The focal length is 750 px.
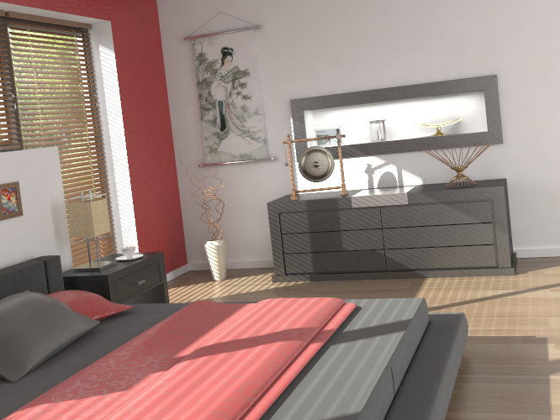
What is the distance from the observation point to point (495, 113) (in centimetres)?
551

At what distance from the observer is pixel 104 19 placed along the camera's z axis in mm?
5469

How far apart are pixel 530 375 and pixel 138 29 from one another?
13.4 ft

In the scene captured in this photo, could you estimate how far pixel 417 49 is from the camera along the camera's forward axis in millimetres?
5640

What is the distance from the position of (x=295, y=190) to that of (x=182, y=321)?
8.06 ft

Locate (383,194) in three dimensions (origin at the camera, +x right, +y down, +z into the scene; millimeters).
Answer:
(735, -112, 5315)

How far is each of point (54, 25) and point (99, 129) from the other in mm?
853

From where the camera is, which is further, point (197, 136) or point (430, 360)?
point (197, 136)

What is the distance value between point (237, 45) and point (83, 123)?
4.68ft

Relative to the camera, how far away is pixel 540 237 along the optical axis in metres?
5.56

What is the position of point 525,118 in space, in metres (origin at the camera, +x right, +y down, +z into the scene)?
(1.79, -0.67, 5.47)

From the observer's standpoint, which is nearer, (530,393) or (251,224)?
(530,393)

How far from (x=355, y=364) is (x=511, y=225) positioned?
10.8ft

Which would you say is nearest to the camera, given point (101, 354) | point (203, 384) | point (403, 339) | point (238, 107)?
point (203, 384)

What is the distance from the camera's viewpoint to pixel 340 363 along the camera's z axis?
8.92 feet

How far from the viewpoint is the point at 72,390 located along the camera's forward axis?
2617 mm

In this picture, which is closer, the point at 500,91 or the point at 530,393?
the point at 530,393

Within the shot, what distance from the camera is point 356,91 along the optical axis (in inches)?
230

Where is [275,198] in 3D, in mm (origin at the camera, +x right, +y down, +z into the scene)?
(-40, -96, 6183)

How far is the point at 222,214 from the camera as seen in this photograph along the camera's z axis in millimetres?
6356

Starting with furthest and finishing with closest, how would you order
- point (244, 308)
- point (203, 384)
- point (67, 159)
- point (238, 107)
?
1. point (238, 107)
2. point (67, 159)
3. point (244, 308)
4. point (203, 384)

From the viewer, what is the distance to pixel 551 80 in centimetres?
538

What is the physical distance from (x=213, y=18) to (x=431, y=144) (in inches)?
81.8
